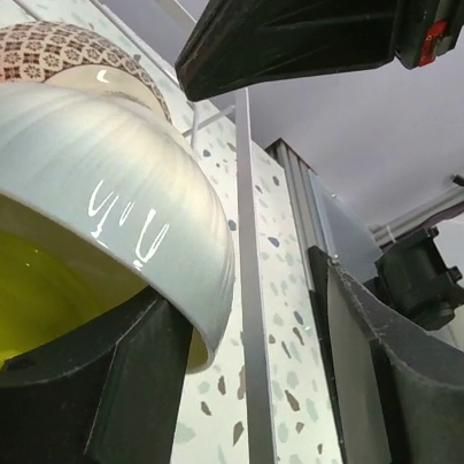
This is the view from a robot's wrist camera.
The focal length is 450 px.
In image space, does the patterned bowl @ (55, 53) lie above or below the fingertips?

In the picture, the patterned bowl @ (55, 53) is above the fingertips.

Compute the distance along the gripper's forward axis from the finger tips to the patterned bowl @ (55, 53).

Estimated 99 mm.

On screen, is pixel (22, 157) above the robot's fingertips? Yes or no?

Yes.

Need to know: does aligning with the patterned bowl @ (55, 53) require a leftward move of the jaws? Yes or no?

yes

